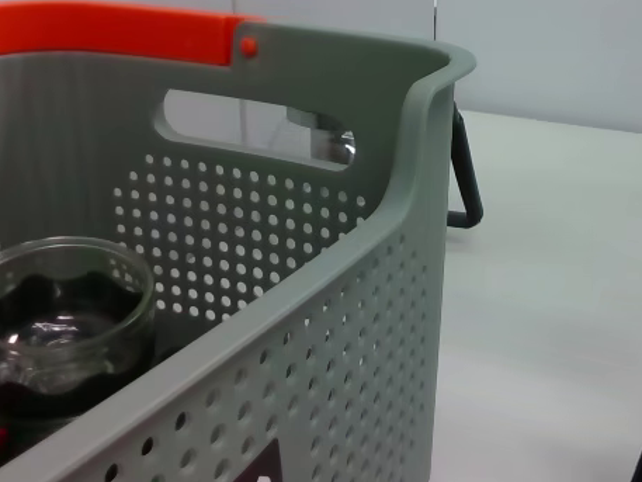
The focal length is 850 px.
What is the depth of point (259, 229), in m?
0.42
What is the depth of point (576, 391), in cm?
45.2
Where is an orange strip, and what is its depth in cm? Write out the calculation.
Position in the image: (51, 24)
Opposite edges: (119, 54), (121, 4)
Apparent span = √((121 - 119)² + (54 - 4)²) = 50 px
Physical span ≈ 2.3 cm
Depth = focal length × physical span / apparent span = 850 × 2.3 / 50 = 39.1 cm
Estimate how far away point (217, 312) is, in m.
0.44
